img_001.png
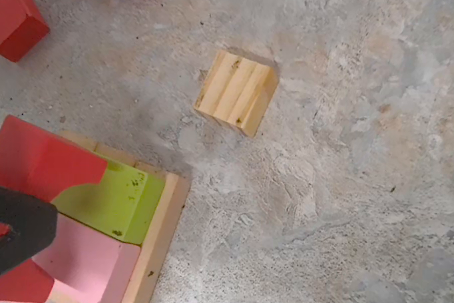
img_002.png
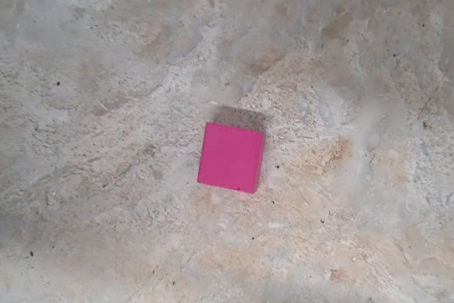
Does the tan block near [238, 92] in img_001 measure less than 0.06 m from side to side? yes
